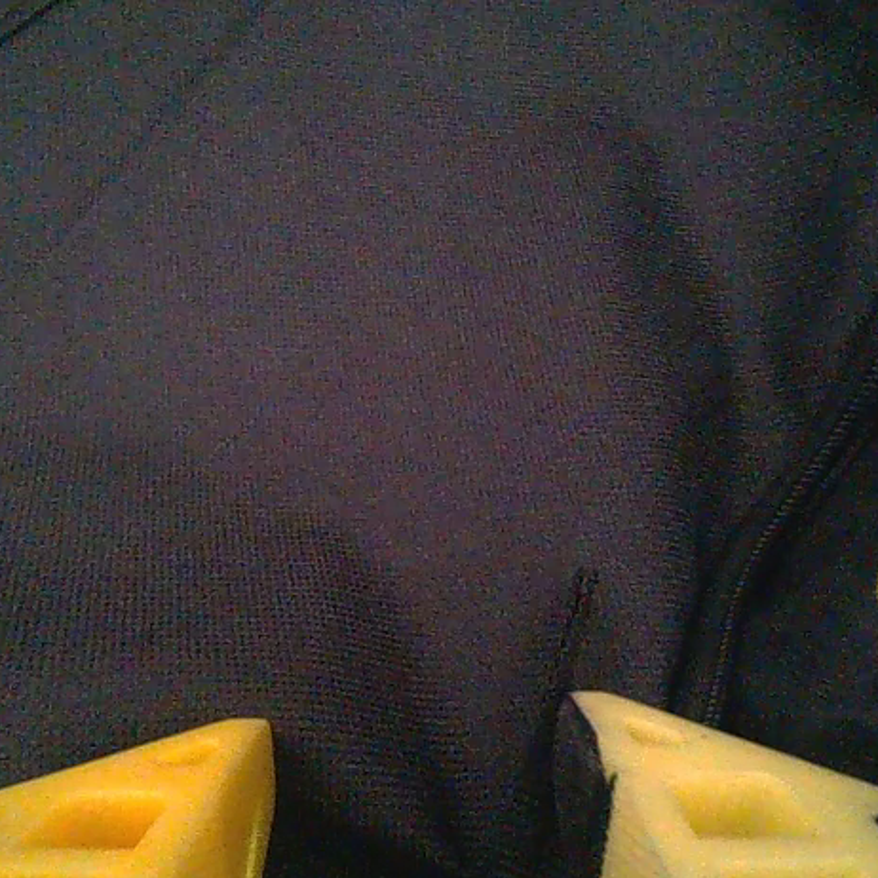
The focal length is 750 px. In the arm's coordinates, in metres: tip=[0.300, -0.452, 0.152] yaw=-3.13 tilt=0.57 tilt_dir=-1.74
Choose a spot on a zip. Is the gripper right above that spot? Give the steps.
Zip: pixel (844, 428)
Spot straight below the gripper: (413, 727)
Offset right in the picture ≈ 0.074 m
Offset up in the picture ≈ 0.041 m
Picture right, in the arm's axes = (cos(yaw), sin(yaw)) = (cos(-3.13), sin(-3.13)) = (-1.000, -0.012)
Picture up, in the arm's axes = (-sin(yaw), cos(yaw)) = (0.012, -1.000)
Move = offset right * picture right + offset up * picture up = 0.074 * (-1.000, -0.012) + 0.041 * (0.012, -1.000) = (-0.074, -0.042) m
Goal = tip + move = (0.300, -0.452) + (-0.074, -0.042) = (0.226, -0.494) m
Distance to move = sqrt((-0.074)^2 + (-0.042)^2) = 0.085 m
Lined up (within 0.02 m)? 0.085 >= 0.02, so no
